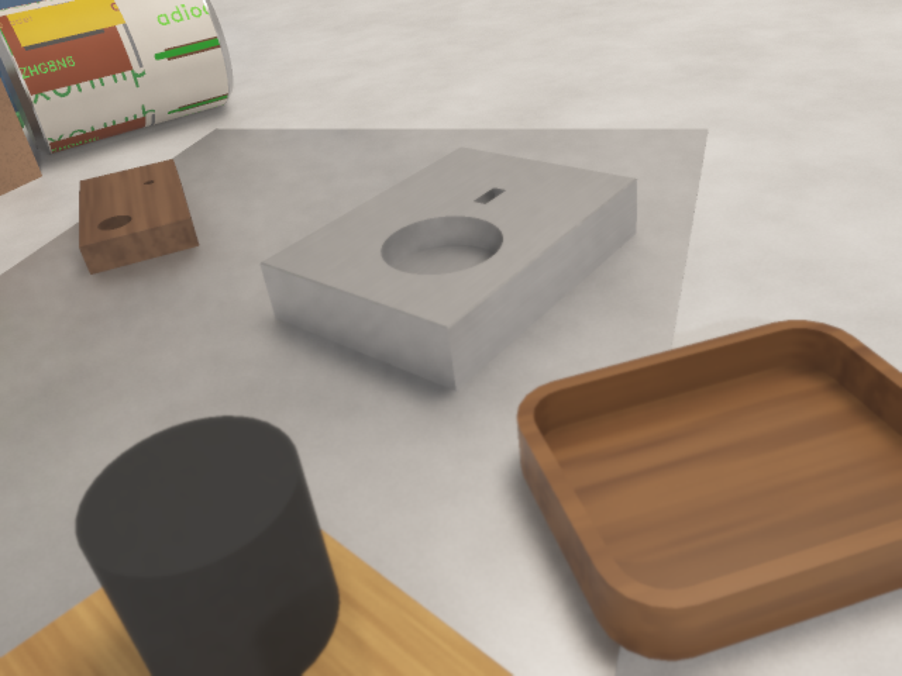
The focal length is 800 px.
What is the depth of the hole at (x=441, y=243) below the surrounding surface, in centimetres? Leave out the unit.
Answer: 1.1
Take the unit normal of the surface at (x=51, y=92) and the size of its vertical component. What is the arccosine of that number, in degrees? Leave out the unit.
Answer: 89
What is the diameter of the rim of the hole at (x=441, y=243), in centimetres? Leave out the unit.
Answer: 3.9
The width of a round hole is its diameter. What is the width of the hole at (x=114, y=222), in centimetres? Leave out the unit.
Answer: 1.3
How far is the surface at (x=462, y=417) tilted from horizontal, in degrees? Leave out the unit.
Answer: 0
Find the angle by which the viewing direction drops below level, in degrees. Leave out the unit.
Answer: 34
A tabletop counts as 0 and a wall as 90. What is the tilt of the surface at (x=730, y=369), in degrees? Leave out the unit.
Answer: 90
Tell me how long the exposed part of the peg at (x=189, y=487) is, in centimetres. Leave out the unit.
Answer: 3.5
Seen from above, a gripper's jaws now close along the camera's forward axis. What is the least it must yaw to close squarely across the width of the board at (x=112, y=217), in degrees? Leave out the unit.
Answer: 68
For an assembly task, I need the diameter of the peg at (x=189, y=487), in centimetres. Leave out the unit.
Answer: 3.7
